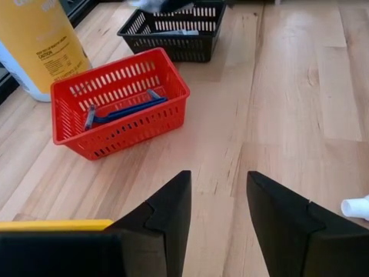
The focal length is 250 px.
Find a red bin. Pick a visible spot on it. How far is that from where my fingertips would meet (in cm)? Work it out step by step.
Where the fingertips would meet: pixel (221, 184), depth ~ 11.0 cm
Red bin: pixel (73, 126), depth ~ 30.3 cm
Ahead = object depth - fingertip depth = 30.3 - 11.0 = 19.3 cm
Right of the fingertips ~ -16.3 cm
Down from the fingertips ~ -3.7 cm
Distance = sqrt(ahead**2 + right**2 + down**2) = sqrt(19.3**2 + (-16.3)**2 + (-3.7)**2) = 25.5 cm
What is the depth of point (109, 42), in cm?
48.0
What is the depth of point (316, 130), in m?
0.296
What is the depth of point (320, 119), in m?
0.306
